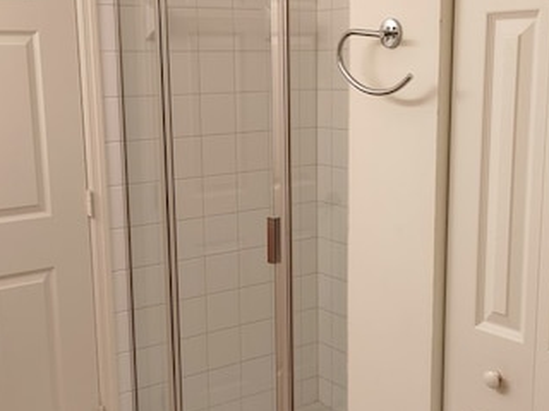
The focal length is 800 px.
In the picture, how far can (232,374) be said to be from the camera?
2.61 metres

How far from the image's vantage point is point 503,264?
1.40 meters

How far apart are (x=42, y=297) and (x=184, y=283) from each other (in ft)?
1.49

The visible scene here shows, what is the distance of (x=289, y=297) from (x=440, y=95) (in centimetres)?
90

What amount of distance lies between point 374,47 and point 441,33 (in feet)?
0.53

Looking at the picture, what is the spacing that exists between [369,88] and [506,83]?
286 millimetres

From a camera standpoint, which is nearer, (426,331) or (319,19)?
(426,331)

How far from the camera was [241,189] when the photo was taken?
2.42 m

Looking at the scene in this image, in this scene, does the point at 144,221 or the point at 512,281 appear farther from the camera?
the point at 144,221

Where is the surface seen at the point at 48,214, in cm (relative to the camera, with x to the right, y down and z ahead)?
(-71, 3, 252)

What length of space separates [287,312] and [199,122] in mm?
686

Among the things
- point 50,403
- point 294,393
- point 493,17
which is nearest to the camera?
point 493,17

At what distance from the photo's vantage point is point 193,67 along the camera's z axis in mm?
2466

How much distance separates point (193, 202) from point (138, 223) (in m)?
0.23

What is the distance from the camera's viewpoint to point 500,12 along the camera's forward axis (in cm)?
134

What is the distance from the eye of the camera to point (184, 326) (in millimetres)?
2650

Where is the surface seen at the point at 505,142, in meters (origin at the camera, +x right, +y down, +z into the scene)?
(0.39, -0.11, 1.37)

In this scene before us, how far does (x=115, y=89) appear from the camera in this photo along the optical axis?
259 cm

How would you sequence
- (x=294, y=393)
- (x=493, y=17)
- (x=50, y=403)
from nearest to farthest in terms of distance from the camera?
(x=493, y=17) < (x=294, y=393) < (x=50, y=403)

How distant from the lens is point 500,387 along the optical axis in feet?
4.67

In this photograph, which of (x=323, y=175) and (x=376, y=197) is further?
(x=323, y=175)

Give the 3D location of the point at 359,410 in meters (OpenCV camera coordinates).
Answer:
(0.18, 0.43, 1.69)

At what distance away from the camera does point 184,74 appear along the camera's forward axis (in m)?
2.47
